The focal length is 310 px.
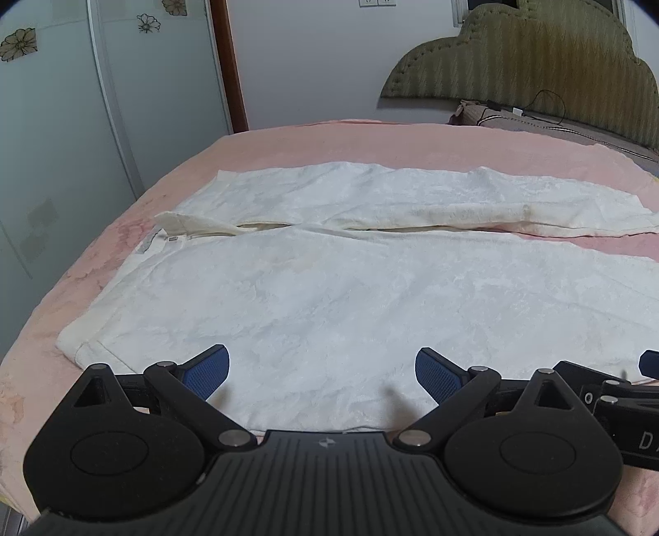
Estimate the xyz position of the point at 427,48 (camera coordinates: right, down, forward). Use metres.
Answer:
(0.460, -1.043, 1.043)

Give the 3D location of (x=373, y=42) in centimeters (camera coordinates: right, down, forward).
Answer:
(22.2, -109.4, 110.3)

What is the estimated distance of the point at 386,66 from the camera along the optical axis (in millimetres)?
1169

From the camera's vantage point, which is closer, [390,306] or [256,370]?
[256,370]

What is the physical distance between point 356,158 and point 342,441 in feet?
1.589

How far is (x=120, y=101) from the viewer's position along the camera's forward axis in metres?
0.712

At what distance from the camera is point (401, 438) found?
0.199 ft

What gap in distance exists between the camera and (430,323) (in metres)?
0.185

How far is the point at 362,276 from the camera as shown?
22.2 cm

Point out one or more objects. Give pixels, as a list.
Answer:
- glass wardrobe door (62, 144)

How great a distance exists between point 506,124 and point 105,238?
1211 millimetres

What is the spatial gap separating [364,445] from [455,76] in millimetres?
1522

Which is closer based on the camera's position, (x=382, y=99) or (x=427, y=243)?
(x=427, y=243)

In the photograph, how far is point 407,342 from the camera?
178 mm

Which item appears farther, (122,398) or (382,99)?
(382,99)

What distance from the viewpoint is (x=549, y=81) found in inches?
36.21

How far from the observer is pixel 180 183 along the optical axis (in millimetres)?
475

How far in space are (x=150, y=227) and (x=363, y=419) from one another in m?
0.368
